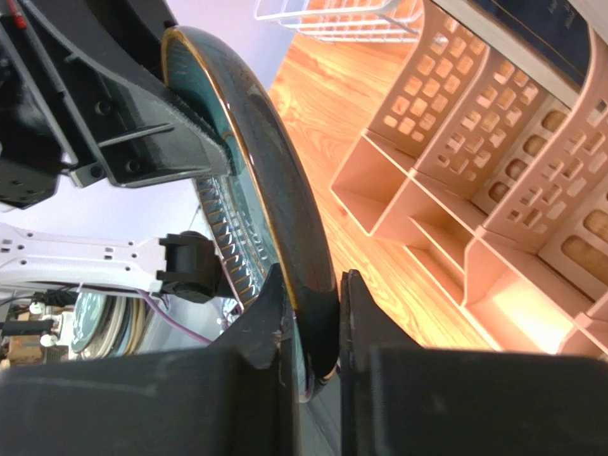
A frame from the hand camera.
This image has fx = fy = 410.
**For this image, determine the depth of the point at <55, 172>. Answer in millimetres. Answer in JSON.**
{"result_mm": 300}

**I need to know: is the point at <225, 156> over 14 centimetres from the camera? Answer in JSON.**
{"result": true}

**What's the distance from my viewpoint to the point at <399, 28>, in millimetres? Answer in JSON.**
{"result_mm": 500}

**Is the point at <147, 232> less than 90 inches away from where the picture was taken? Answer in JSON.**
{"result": true}

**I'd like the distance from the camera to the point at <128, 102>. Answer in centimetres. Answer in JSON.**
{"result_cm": 19.3}

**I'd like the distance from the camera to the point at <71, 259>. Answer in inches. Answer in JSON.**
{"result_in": 19.7}

